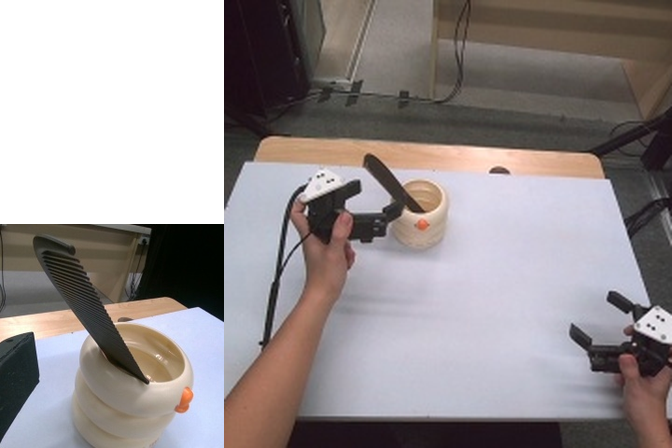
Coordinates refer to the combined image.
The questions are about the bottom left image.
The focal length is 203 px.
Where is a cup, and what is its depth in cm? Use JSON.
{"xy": [132, 406], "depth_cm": 14.8}
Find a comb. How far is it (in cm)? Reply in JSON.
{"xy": [81, 302], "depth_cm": 10.7}
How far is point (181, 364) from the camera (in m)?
0.182
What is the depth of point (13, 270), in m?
1.302
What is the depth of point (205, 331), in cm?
45.0
